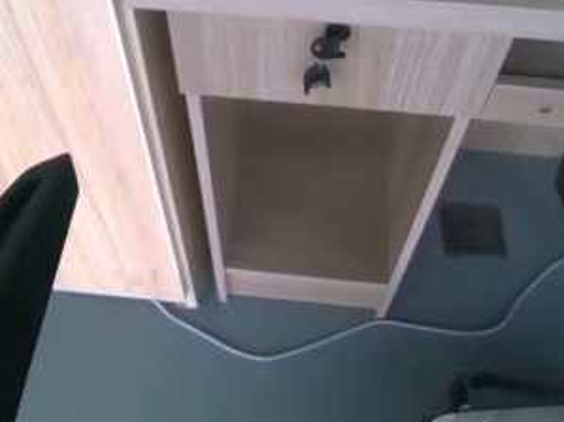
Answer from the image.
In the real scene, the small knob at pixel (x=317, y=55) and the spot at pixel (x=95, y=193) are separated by 36 centimeters, point to point.
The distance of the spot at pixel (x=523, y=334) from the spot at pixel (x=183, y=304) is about 59 centimeters.
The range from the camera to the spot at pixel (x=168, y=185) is 75 centimeters.
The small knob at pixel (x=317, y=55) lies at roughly 53 centimeters from the camera.
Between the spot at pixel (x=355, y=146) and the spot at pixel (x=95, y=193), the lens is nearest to the spot at pixel (x=95, y=193).
